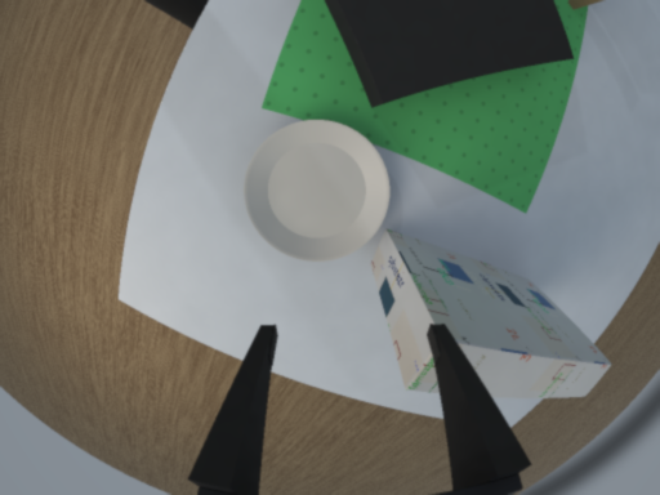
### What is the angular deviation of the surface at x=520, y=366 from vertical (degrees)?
90

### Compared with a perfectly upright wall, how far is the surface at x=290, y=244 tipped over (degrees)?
62

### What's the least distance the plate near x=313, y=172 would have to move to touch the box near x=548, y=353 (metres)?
0.011

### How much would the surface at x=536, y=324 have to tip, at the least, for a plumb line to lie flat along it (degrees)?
0

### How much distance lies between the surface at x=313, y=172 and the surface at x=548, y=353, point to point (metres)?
0.248

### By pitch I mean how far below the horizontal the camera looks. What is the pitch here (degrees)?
67

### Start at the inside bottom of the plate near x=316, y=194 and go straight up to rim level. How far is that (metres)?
0.011

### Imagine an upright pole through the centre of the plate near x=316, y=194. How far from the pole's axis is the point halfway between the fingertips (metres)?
0.032

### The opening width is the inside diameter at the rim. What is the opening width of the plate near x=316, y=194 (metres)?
0.134

